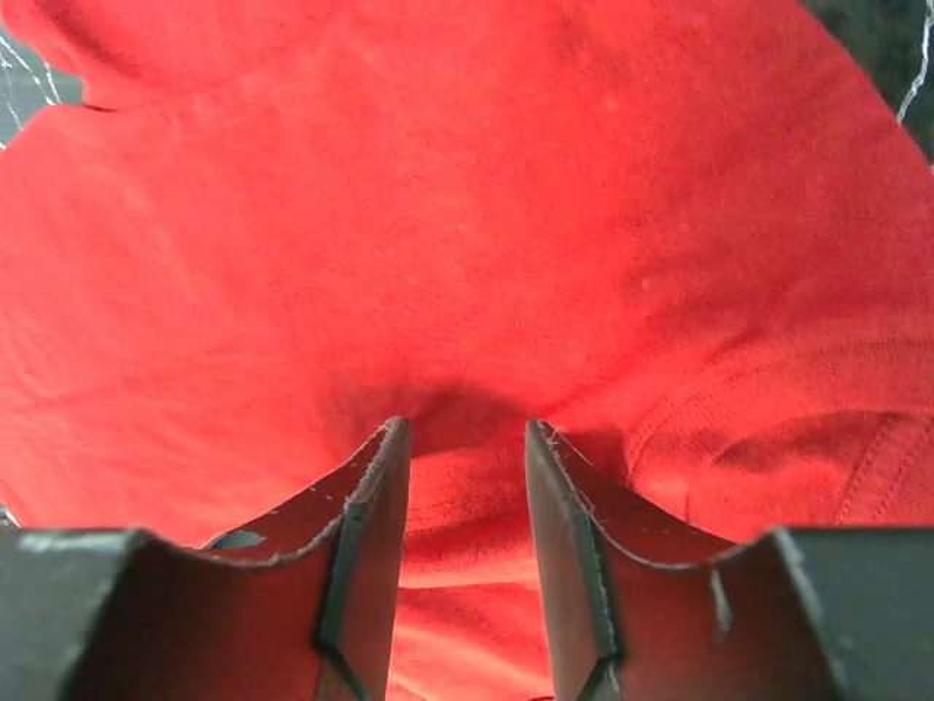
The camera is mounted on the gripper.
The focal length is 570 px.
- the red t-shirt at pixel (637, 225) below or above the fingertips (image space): Above
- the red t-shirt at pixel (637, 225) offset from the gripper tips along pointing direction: 0.05 m
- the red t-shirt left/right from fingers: Right 0.05 m
